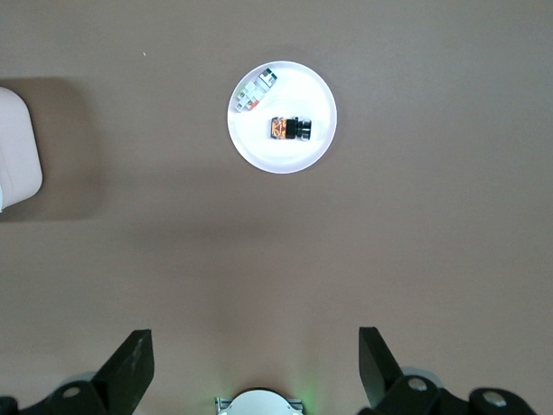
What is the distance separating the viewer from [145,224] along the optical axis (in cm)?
66.7

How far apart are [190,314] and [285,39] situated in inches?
21.54

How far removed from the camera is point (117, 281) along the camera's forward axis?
2.298 feet

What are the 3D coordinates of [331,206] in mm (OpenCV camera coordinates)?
(100, -1, 640)

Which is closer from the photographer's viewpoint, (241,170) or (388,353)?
(388,353)

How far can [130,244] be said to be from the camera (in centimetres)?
67.9

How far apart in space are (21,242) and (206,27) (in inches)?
21.59

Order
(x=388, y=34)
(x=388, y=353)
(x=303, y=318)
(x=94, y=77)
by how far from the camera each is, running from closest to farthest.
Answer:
1. (x=388, y=353)
2. (x=388, y=34)
3. (x=94, y=77)
4. (x=303, y=318)

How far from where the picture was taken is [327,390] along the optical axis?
0.740 m

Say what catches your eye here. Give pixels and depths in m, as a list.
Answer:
- orange switch (290, 128): 0.582 m
- small pale pink plate (258, 152): 0.619 m

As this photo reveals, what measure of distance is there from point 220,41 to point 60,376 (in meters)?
0.776

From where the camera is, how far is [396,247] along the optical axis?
65.3 centimetres

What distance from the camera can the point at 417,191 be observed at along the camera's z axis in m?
0.625

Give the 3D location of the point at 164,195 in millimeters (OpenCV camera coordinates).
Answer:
(-207, -22, 651)

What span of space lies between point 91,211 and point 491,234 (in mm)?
750

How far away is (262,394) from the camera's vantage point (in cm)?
73.1

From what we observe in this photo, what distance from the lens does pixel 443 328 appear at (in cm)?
69.0
